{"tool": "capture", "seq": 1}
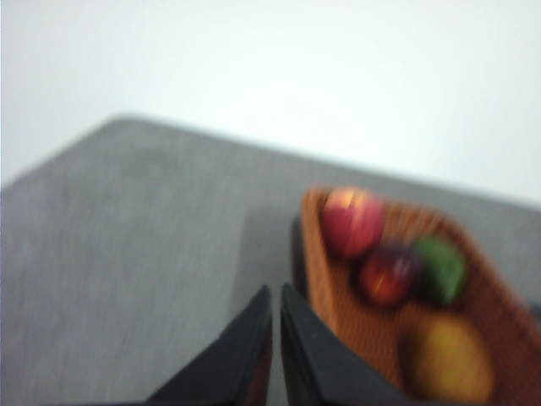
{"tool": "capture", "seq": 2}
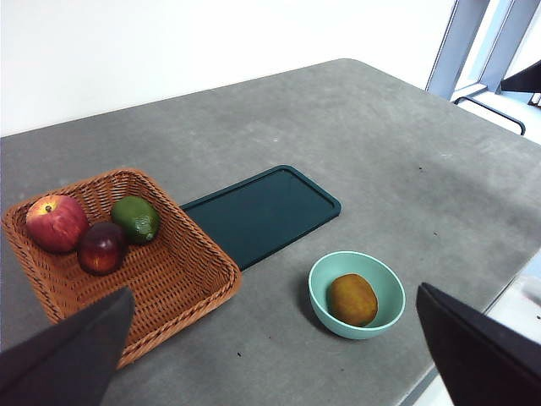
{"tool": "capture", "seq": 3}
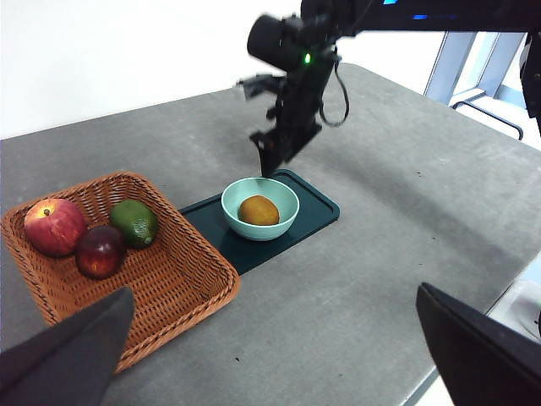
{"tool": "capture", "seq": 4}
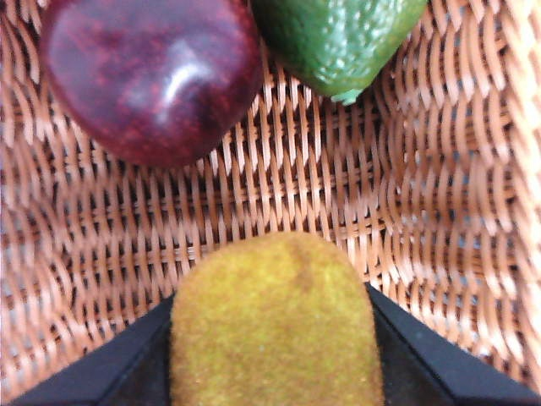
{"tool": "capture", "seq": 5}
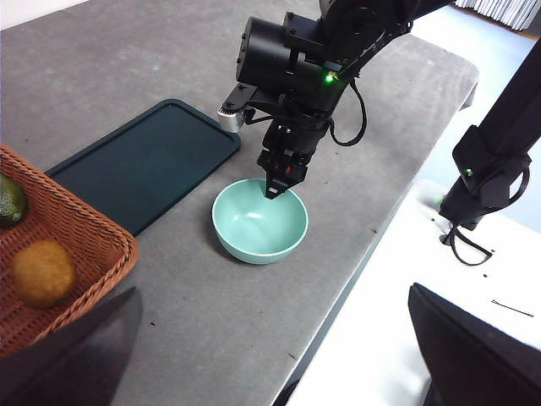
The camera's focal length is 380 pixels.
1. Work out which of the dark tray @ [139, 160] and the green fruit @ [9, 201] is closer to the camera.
The green fruit
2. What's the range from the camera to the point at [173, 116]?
Approx. 64.0 cm
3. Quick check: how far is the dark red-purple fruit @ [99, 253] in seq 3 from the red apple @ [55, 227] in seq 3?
Approx. 6.8 cm
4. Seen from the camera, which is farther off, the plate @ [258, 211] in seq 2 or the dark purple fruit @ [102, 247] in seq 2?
The plate
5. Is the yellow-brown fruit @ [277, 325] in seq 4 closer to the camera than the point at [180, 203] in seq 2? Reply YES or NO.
YES
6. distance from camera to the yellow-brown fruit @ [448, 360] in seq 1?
Approx. 27.9 cm
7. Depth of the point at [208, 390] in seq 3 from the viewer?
Approx. 42.2 cm
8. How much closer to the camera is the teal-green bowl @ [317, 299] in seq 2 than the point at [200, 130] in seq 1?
23.3 cm
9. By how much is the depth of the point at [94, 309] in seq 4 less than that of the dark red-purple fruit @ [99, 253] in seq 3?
31.6 cm
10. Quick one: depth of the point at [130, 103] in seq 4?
Approx. 9.9 cm
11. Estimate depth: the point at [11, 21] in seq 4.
Approx. 13.9 cm
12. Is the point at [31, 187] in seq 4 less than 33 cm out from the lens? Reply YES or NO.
YES
